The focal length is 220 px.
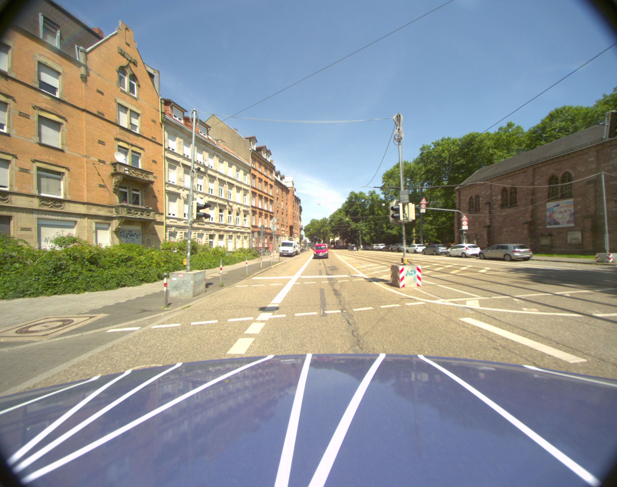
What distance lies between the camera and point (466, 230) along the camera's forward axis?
31.5m

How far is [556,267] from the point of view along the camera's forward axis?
48.4ft

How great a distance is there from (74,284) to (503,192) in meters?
37.6

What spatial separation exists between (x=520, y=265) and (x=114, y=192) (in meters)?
31.7

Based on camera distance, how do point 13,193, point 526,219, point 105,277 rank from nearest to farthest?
point 105,277 → point 13,193 → point 526,219

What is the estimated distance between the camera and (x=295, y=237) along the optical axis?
60.3m

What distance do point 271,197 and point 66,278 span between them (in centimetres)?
3764

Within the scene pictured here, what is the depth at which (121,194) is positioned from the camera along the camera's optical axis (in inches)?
732

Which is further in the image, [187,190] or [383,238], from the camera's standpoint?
[383,238]

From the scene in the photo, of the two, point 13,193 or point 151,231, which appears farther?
point 151,231

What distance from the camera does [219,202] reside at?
95.3ft

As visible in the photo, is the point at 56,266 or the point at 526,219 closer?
the point at 56,266

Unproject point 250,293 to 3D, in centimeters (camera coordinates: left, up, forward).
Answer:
(212, -172, 780)

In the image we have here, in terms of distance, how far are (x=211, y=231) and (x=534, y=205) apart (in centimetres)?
3682

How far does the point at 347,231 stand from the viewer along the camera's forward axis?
248ft

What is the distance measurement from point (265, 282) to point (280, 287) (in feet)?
4.90

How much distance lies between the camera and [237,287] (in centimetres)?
905

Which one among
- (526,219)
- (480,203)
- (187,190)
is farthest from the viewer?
(480,203)

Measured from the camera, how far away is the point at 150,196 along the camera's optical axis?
2041 cm

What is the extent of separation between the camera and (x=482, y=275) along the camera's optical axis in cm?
1058

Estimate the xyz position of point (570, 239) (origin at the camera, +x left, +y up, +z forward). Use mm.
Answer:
(-24241, 565, 20162)

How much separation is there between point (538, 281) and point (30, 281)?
18.0m

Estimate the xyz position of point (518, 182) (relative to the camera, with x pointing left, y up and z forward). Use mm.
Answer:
(-23613, 7161, 24528)
